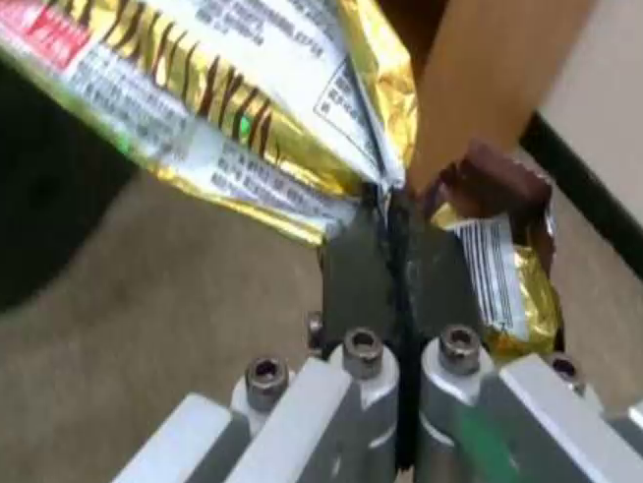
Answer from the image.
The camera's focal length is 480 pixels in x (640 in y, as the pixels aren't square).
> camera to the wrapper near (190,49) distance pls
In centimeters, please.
Approx. 12.1 cm.
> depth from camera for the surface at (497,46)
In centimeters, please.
Approx. 54.0 cm.
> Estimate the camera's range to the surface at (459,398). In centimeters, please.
Approx. 8.8 cm.
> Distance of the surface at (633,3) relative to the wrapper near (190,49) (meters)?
Approx. 0.703 m.
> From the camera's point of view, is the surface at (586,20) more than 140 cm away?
No.
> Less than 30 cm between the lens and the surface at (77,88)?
Yes.
